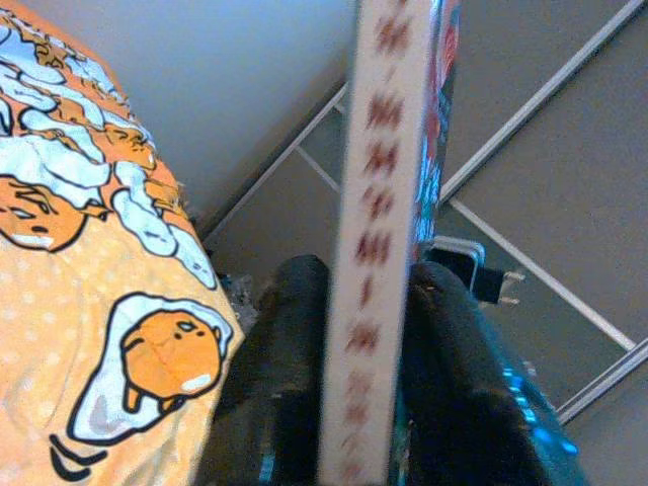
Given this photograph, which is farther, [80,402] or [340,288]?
[80,402]

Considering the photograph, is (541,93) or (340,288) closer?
(340,288)

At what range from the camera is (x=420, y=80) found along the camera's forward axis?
2.38 inches

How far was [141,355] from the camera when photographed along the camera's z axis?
16.26 inches

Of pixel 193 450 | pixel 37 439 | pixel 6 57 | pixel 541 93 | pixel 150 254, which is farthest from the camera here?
pixel 541 93

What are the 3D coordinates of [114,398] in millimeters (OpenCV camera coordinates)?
(-186, 134, 358)

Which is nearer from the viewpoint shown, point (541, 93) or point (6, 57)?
point (6, 57)

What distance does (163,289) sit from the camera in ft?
1.700

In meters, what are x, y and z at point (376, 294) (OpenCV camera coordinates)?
(0.007, 0.007, 0.062)

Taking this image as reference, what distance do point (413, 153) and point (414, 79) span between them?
11mm

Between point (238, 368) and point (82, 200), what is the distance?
563mm

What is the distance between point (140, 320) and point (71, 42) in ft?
3.105

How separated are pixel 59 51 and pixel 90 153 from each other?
0.438 meters

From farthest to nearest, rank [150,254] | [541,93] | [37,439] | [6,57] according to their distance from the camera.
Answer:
[541,93] → [6,57] → [150,254] → [37,439]

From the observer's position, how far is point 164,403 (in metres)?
0.389

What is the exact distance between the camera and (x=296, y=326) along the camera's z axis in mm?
70

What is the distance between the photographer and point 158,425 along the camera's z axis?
1.197 feet

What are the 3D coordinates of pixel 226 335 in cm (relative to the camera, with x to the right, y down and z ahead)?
(-13.9, 12.4, 56.0)

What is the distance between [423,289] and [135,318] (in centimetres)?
43.5

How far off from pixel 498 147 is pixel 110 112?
105.0 cm

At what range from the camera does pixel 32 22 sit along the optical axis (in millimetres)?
942

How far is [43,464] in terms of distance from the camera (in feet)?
0.916

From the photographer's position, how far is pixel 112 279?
459 millimetres
